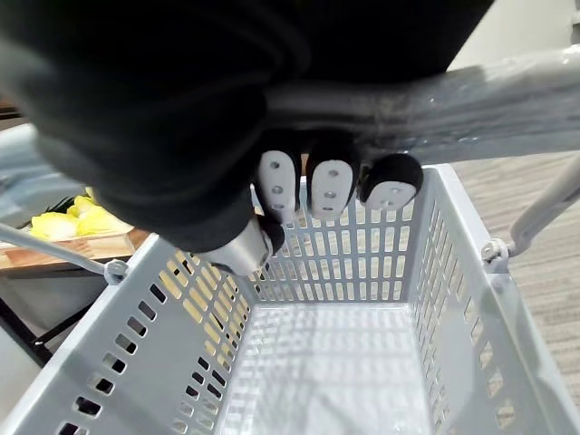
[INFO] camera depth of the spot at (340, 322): 36.1 cm.
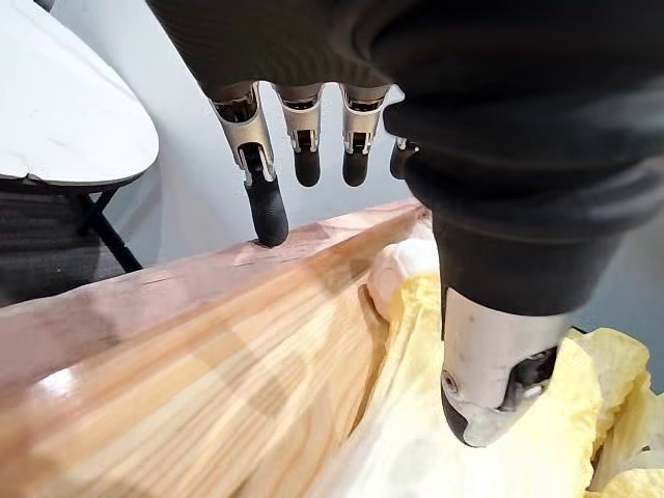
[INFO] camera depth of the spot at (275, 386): 13.9 cm.
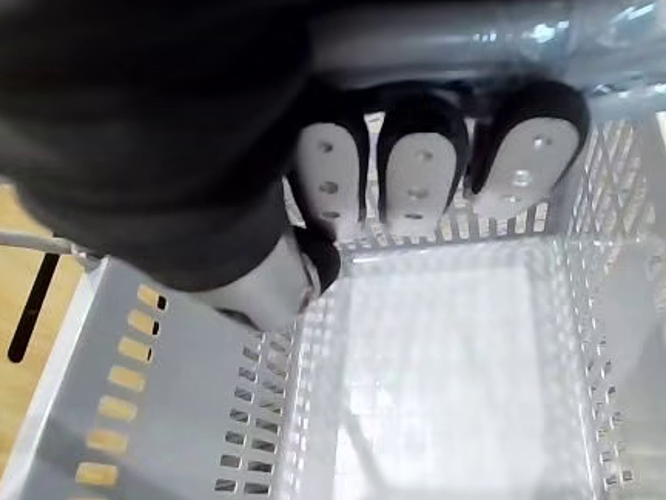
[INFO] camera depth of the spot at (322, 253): 10.9 cm.
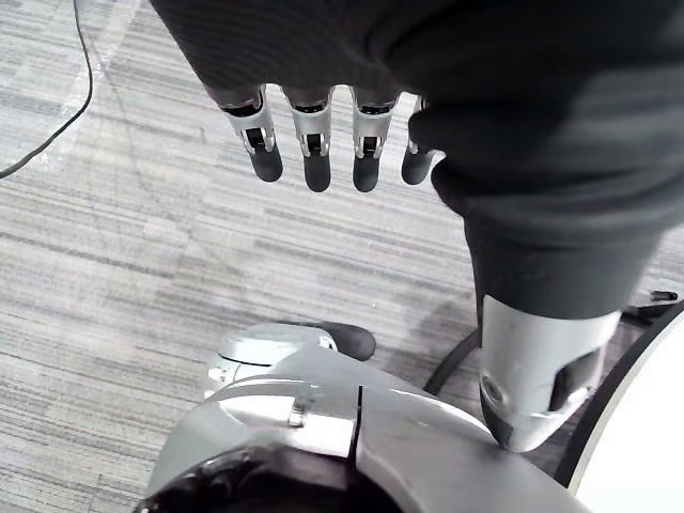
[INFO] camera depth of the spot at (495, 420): 9.2 cm.
